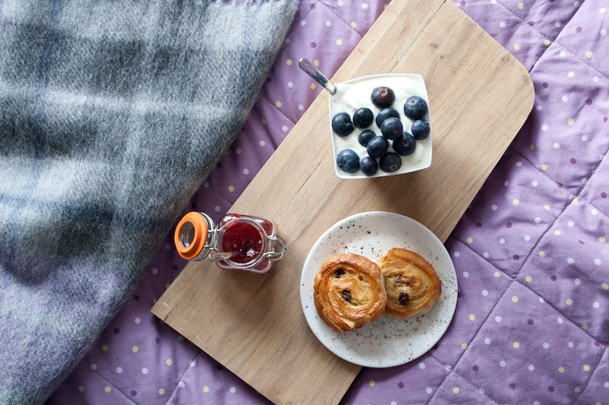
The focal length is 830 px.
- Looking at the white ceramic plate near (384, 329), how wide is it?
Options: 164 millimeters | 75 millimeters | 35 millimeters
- 164 millimeters
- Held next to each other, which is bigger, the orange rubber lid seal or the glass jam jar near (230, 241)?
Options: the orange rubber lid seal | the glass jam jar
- the glass jam jar
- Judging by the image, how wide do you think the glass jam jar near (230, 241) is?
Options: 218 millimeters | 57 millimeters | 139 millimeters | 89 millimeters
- 57 millimeters
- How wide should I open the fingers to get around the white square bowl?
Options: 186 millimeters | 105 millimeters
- 105 millimeters
